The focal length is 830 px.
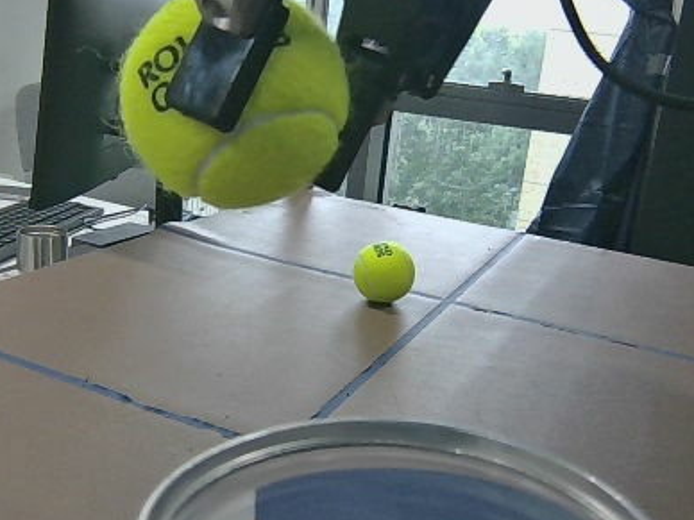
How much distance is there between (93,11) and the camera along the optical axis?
1.024m

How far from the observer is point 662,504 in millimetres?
576

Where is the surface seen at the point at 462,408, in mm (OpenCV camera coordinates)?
(94, 121, 685)

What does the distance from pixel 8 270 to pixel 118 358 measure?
0.353m

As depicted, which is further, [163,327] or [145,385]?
[163,327]

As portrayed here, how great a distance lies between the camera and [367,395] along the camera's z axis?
2.270 feet

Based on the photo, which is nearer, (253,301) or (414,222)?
(253,301)

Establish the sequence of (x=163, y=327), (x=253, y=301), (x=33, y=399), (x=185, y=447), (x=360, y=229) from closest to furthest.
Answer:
(x=185, y=447), (x=33, y=399), (x=163, y=327), (x=253, y=301), (x=360, y=229)

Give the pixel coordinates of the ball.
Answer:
(294,88)

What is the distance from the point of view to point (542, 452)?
0.624 metres

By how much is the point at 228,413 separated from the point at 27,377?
163mm

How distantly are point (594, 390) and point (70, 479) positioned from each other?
456 millimetres

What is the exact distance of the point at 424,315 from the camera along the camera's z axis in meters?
0.896

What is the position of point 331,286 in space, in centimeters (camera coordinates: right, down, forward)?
(-1.8, 3.1, 95.5)

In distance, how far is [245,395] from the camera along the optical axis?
0.667 meters

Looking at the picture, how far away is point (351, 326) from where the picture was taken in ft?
2.765

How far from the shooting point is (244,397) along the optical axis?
66.3cm

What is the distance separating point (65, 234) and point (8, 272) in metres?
0.079
